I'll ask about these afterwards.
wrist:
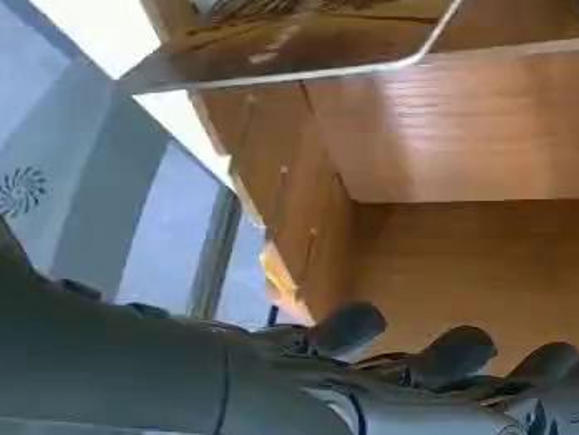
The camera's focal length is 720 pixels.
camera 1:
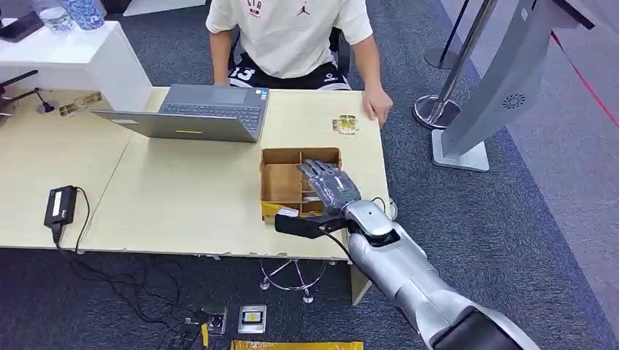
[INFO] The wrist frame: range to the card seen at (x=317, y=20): 11.5 cm
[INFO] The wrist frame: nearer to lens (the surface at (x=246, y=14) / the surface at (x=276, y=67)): the surface at (x=276, y=67)
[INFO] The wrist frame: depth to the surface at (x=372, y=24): 10.6 cm
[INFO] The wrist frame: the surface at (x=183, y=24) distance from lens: 17.5 cm
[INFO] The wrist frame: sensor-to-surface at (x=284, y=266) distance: 21.5 cm
